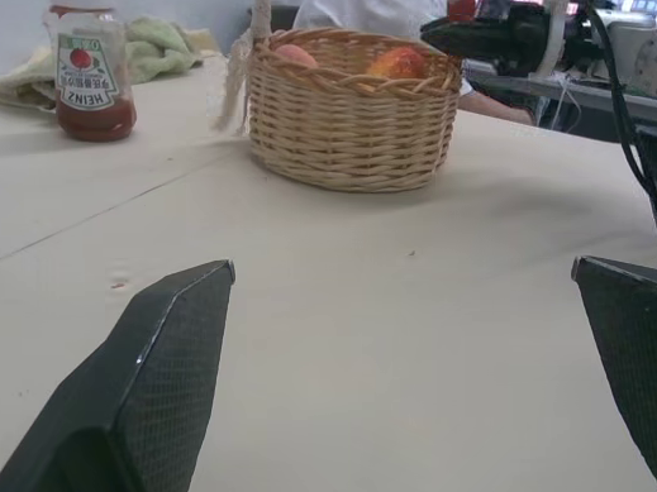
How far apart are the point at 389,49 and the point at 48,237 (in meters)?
0.348

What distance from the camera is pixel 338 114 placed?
383mm

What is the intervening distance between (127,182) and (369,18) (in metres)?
0.760

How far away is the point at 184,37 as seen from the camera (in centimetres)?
70.9

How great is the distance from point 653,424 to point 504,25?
39.4cm

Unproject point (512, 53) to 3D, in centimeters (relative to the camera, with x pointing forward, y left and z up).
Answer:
(39.9, -15.0, 15.8)

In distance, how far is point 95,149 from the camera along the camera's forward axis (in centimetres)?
43.4

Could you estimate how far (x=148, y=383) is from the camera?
2.54 inches

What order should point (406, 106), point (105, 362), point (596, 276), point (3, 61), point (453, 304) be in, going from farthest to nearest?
point (3, 61) > point (406, 106) > point (453, 304) > point (596, 276) > point (105, 362)

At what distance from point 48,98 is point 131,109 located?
0.386 ft

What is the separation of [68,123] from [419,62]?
0.319 meters

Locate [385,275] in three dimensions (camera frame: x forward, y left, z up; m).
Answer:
(0.321, -0.037, -0.019)

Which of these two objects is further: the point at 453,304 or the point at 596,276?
the point at 453,304

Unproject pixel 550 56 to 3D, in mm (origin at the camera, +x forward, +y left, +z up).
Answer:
(387, -176, 152)

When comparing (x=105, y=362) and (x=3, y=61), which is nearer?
(x=105, y=362)

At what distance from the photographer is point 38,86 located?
1.689 ft

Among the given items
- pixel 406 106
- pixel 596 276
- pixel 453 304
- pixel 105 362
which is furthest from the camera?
pixel 406 106

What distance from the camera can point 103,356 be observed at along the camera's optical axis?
0.214ft

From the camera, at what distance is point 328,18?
3.292 feet

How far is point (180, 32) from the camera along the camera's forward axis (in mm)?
705

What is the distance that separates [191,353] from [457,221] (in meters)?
0.335

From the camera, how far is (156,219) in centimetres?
34.8

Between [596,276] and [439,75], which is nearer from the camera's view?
[596,276]
